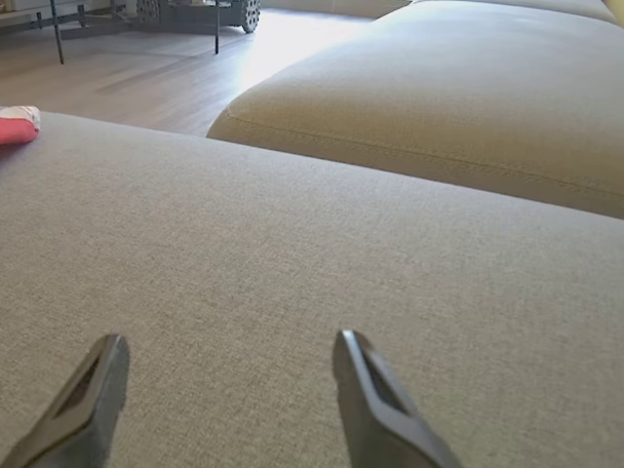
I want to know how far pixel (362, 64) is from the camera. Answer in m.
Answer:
0.759 m.
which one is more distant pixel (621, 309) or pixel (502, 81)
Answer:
Pixel (502, 81).
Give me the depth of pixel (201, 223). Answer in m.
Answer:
0.265 m.
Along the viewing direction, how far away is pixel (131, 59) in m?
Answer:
2.162 m.
